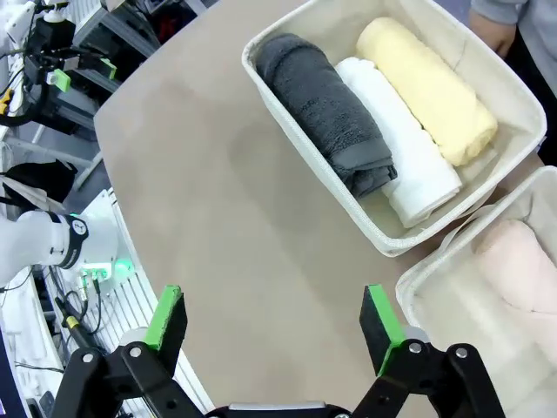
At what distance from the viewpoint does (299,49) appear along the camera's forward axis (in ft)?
0.988

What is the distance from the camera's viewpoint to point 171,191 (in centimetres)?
46.6

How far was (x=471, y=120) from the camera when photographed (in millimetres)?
273

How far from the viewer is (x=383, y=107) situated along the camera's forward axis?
1.047 feet

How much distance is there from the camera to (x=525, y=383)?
29.4 centimetres

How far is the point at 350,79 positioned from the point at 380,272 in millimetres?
232

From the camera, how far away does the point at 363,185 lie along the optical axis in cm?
28.6

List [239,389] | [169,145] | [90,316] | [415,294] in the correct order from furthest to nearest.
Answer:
[90,316] > [169,145] > [239,389] > [415,294]

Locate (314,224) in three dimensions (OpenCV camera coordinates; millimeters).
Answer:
(45, 12, 403)

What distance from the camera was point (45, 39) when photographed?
330 millimetres

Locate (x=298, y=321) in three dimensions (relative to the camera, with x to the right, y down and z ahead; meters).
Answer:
(0.025, 0.138, 0.393)

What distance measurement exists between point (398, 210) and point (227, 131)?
27.0 centimetres

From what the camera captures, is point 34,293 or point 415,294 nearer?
point 415,294

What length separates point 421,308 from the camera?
35.2cm

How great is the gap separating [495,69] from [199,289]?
1.505 feet

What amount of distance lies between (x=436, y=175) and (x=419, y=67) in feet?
0.411

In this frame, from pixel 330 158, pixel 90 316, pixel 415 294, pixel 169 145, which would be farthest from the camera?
pixel 90 316

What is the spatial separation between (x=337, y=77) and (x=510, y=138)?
205 millimetres

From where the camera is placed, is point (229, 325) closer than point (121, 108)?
Yes

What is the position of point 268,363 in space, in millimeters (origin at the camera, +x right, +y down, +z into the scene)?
(-15, 200, 396)

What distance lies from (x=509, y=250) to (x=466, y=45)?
0.221m

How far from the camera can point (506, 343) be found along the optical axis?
31.3 centimetres

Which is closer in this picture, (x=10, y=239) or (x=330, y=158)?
(x=330, y=158)
